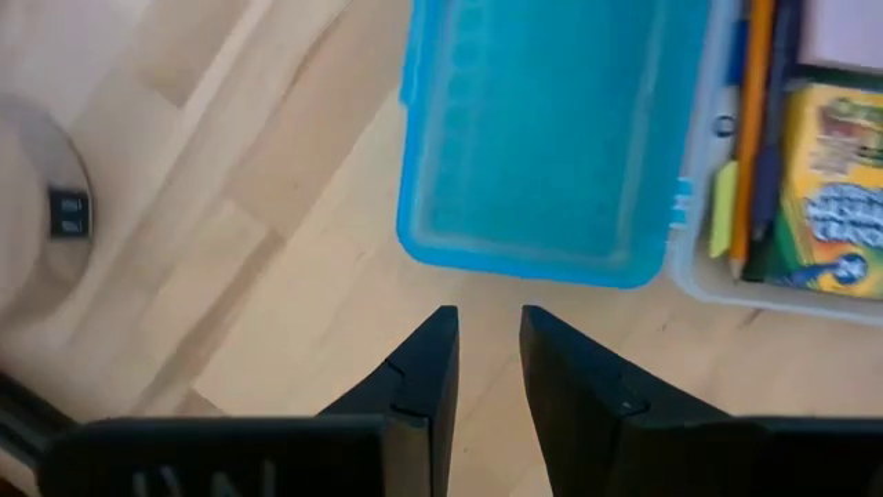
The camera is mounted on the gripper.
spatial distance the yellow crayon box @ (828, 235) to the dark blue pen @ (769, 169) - 4 cm
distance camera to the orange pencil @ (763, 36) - 22 cm
